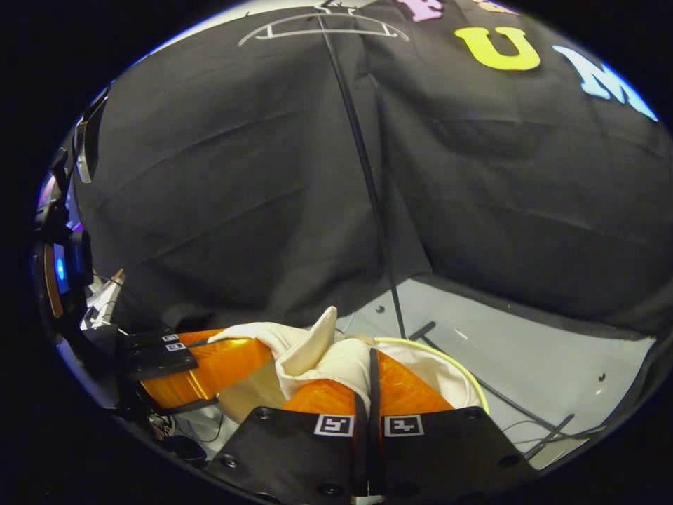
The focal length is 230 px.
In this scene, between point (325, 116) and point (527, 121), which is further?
point (325, 116)

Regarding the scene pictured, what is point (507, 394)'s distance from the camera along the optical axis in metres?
0.505

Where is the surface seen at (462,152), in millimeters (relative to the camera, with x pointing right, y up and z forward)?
(488, 466, 718)

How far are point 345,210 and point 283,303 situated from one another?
58.1 centimetres

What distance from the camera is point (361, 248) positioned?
1078mm

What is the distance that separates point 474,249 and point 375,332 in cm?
66.0

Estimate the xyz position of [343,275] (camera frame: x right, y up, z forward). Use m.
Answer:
(0.035, -0.132, 1.108)

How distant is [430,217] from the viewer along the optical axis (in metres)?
1.016

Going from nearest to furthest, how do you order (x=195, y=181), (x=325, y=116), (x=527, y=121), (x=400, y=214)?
(x=527, y=121) → (x=195, y=181) → (x=325, y=116) → (x=400, y=214)

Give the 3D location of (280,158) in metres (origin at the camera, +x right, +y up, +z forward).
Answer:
(-0.252, 0.455, 0.877)

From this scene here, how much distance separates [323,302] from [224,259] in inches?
21.13

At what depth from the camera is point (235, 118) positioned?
75.2cm

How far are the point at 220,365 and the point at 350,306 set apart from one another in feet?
3.488

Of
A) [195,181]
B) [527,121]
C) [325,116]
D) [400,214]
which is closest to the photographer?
[527,121]

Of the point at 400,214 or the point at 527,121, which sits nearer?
the point at 527,121

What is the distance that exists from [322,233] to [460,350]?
0.872 metres

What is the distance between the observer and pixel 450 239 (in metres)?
0.993

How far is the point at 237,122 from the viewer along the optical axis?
76.1cm

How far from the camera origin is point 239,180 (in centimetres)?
83.1

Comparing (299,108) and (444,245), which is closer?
(299,108)

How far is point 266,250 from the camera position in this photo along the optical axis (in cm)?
95.7

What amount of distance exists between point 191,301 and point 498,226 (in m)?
1.400

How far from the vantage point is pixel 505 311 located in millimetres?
843
